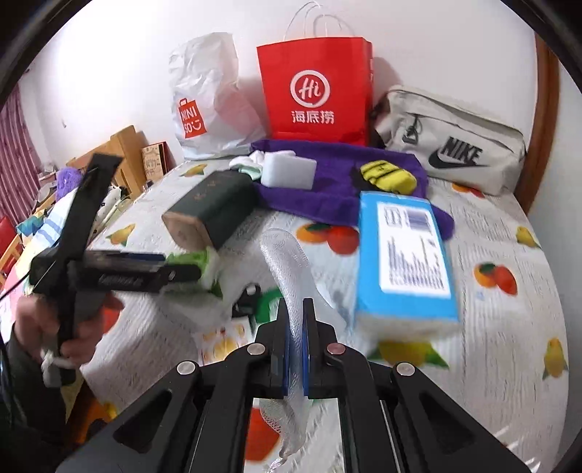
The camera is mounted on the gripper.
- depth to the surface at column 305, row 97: 15.4 in
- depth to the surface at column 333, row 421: 5.4 in
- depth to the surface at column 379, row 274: 6.7 in
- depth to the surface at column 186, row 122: 17.1 in
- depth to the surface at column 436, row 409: 1.7 in
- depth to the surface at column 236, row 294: 9.3 in
